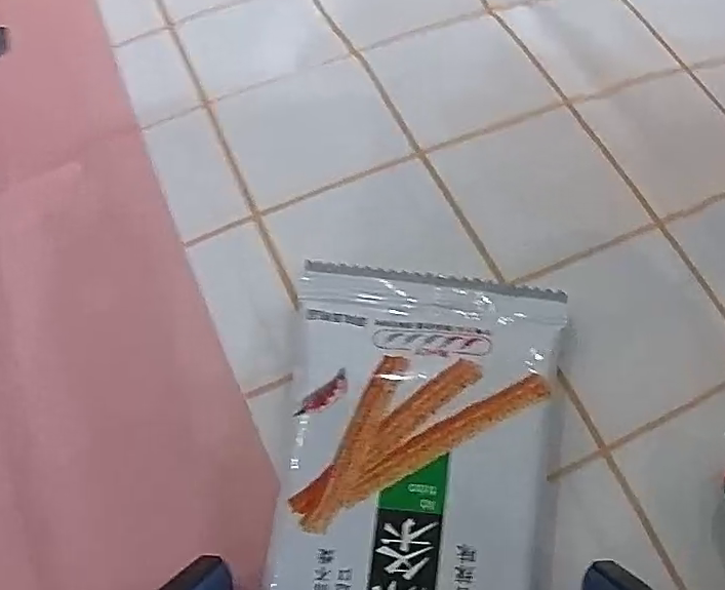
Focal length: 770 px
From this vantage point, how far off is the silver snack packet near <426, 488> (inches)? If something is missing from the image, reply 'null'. 6.4 inches
